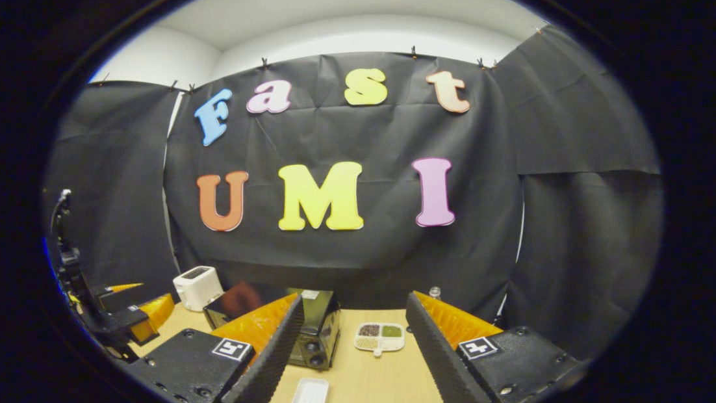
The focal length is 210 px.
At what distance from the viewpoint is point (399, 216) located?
2.557 feet

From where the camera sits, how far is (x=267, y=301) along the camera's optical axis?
18.60 inches

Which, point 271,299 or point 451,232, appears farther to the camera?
point 451,232

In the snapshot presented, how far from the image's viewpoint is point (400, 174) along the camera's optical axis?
2.571 ft

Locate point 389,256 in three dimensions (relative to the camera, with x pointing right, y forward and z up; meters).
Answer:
(0.124, 0.782, -0.240)

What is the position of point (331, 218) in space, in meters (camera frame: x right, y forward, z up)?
(-0.104, 0.805, -0.075)

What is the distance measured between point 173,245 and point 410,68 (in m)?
1.647

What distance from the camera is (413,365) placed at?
38.2 cm

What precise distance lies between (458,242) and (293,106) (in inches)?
37.70

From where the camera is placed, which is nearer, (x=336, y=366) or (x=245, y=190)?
(x=336, y=366)

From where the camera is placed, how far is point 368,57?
0.794 meters

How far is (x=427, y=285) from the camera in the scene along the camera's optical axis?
77.4 centimetres

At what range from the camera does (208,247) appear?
81.3cm

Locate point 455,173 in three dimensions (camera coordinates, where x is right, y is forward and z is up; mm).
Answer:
(383, 752, 130)

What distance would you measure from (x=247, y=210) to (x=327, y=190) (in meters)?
0.359

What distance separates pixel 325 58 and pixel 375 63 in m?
0.247

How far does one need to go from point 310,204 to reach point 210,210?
0.509 m

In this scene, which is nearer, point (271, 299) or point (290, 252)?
point (271, 299)

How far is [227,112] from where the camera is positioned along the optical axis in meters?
0.792

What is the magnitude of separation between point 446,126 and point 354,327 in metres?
0.935

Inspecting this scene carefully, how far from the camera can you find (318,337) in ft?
1.171
